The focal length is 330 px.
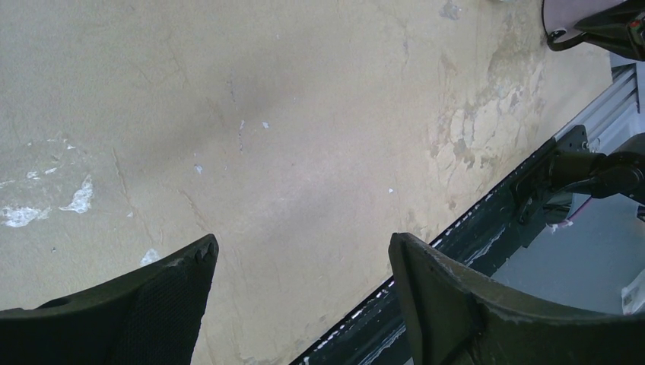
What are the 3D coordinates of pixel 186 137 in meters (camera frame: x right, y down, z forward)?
(-0.118, -0.041, 0.273)

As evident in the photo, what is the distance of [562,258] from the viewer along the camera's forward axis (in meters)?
0.568

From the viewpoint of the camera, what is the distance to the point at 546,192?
1.676ft

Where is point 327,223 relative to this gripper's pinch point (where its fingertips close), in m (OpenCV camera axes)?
(0.008, 0.015, 0.199)

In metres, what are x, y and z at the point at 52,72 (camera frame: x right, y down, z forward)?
(-0.193, -0.079, 0.227)

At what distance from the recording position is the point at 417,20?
14.50 inches

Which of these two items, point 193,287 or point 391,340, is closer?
point 193,287

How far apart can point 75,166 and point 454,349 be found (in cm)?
27.5

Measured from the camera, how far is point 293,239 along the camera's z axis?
332 mm

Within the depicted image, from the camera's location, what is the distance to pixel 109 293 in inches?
3.23

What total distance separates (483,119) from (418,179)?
13.6cm

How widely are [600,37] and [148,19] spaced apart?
51.8cm

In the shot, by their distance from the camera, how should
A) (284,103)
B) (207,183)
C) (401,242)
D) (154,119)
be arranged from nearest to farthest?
(401,242) < (154,119) < (207,183) < (284,103)

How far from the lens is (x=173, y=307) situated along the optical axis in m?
0.104

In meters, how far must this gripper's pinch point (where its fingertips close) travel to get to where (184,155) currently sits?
0.176

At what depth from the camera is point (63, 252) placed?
24.3cm

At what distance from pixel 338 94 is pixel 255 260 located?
0.604 ft

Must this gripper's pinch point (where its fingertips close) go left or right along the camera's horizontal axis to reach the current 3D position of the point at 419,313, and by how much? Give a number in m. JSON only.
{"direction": "right", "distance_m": 0.043}

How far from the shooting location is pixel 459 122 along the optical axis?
421 mm

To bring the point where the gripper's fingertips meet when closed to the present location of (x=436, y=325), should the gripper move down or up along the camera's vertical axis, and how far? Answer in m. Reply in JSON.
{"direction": "down", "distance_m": 0.020}

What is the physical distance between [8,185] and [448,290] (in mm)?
288

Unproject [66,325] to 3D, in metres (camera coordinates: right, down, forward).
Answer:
(-0.050, 0.027, 0.062)

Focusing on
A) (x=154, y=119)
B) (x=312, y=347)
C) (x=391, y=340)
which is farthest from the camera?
(x=391, y=340)

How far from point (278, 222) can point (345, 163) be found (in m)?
0.094

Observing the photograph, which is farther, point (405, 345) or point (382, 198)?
point (405, 345)

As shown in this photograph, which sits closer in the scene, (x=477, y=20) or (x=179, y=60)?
(x=179, y=60)

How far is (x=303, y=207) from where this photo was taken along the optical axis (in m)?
0.332
